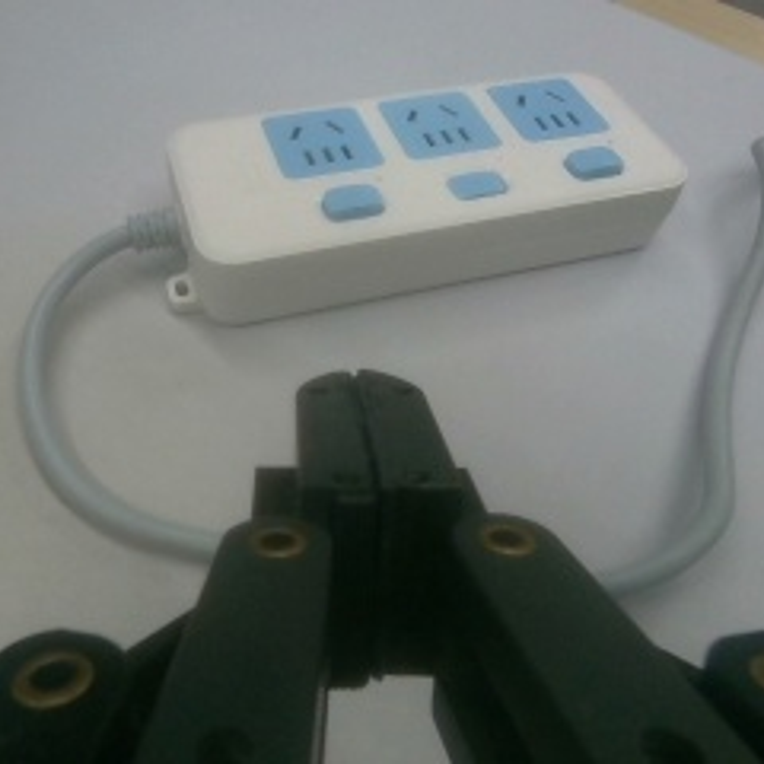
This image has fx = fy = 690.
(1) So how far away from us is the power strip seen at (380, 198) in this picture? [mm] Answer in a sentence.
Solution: The estimated depth of the power strip seen at (380, 198) from the camera is 213mm.
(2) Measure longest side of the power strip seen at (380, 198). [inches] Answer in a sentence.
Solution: Based on the photo, the length of the power strip seen at (380, 198) is estimated at 6.6in.
